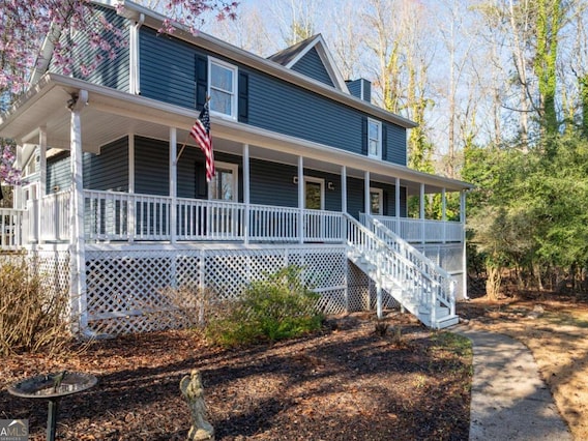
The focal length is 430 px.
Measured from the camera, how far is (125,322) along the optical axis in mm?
7542

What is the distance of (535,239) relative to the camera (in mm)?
14286

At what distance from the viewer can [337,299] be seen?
11.7 meters

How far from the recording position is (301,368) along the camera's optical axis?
5.95 metres

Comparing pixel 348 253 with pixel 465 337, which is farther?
pixel 348 253

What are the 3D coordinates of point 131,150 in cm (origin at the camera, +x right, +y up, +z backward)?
(-374, 161, -996)

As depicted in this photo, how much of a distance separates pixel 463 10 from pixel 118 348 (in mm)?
29269

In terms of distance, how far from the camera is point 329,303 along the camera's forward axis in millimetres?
11482

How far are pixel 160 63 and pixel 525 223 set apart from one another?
12.1 m

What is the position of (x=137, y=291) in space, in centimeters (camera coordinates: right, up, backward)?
(-298, -135, -819)

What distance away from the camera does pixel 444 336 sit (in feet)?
29.0

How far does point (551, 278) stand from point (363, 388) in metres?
15.8

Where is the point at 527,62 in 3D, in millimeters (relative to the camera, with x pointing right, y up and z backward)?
(12699, 8589, -23423)

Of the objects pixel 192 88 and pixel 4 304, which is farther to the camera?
pixel 192 88

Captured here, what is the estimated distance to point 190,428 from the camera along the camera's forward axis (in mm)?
3697

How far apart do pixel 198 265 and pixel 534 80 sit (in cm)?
2328

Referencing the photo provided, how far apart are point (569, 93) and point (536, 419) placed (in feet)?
86.1

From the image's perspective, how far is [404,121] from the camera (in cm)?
1877

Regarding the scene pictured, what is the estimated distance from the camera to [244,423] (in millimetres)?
4036

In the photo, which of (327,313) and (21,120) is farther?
(327,313)

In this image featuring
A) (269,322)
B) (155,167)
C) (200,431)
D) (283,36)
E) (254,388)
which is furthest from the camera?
(283,36)

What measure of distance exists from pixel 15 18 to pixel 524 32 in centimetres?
2296

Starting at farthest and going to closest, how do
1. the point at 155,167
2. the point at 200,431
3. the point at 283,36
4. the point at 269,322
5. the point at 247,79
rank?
the point at 283,36
the point at 247,79
the point at 155,167
the point at 269,322
the point at 200,431
